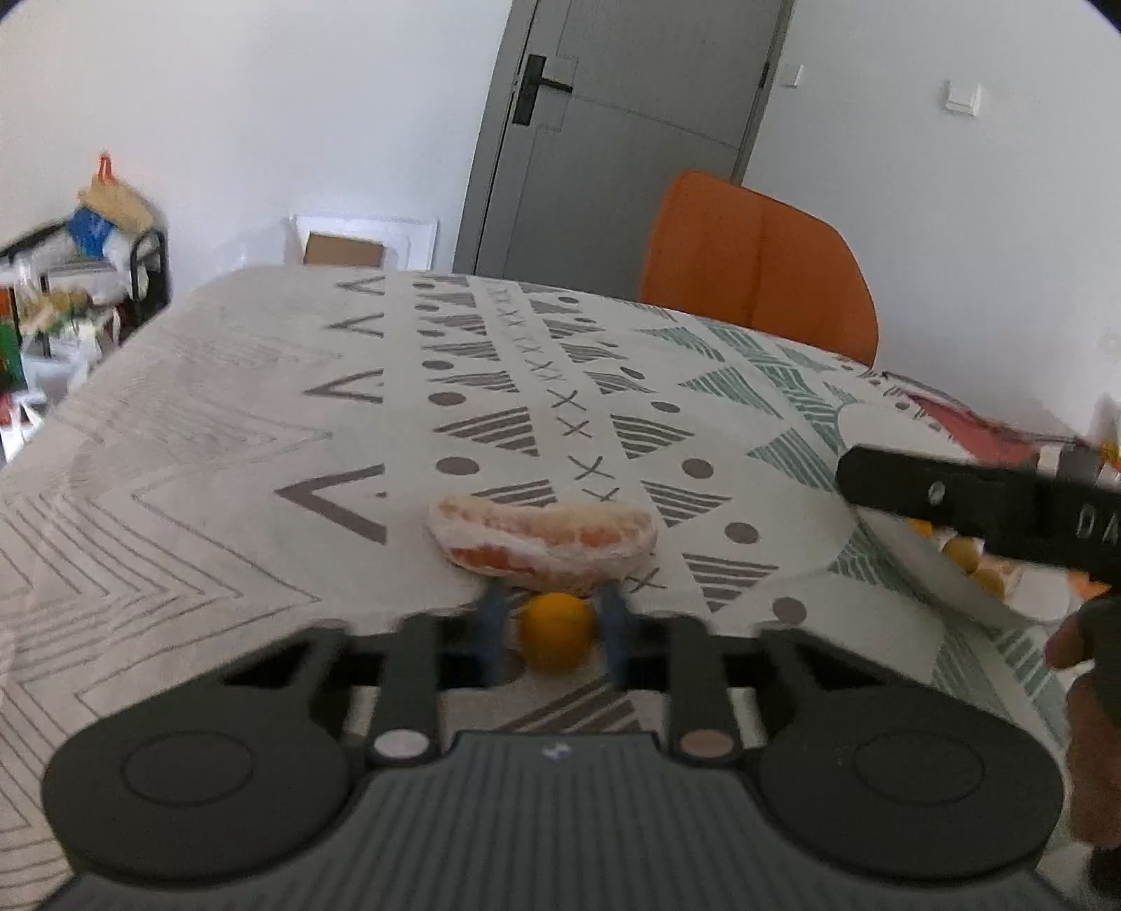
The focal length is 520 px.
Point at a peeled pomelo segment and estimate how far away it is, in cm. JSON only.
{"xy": [544, 540], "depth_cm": 17.7}
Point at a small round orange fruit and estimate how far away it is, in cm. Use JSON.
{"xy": [555, 629], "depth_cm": 13.0}
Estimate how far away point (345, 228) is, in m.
1.400
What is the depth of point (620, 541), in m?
0.186
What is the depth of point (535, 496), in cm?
22.1
